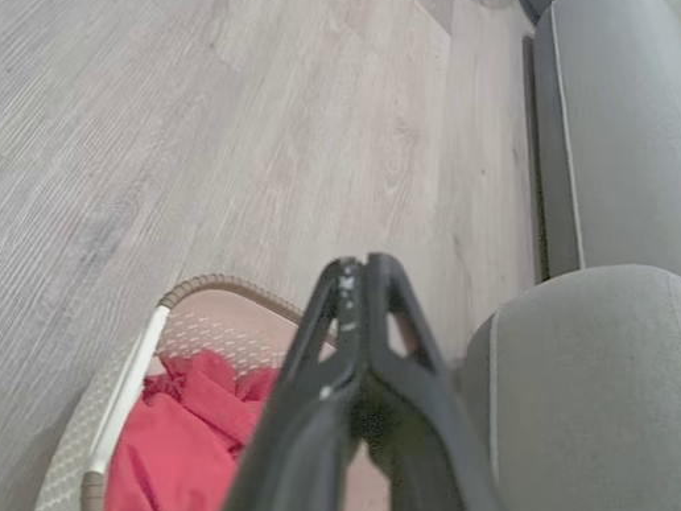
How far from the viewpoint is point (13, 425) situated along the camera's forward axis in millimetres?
499

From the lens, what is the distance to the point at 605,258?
1.068 meters

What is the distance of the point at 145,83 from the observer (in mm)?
714

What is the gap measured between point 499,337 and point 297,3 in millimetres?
599

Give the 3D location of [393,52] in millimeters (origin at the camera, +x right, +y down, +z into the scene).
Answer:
(97, -376, 1153)

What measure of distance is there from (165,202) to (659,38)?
1191 millimetres

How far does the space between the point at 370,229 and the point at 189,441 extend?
45.0cm

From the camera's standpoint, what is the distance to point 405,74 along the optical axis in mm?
1157

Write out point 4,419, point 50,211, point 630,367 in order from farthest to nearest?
1. point 630,367
2. point 50,211
3. point 4,419

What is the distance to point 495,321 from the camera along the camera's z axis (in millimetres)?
807

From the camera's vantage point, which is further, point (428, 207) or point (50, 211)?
point (428, 207)

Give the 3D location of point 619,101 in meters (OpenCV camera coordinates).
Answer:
(0.575, -0.319, 1.274)

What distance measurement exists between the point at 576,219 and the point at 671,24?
2.153 ft

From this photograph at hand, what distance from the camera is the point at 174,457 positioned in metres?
0.501

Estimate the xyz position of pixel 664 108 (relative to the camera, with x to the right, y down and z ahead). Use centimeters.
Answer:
(62.4, -28.3, 118.6)

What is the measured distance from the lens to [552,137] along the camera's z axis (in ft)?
4.494

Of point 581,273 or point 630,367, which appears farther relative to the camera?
point 581,273

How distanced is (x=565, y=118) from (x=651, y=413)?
895mm

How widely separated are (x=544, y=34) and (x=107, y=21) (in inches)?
49.82

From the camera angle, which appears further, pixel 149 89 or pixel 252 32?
pixel 252 32

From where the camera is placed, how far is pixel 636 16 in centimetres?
142.0

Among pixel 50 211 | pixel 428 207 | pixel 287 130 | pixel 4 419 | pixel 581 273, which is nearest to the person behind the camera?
pixel 4 419

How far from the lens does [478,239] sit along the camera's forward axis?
42.98 inches
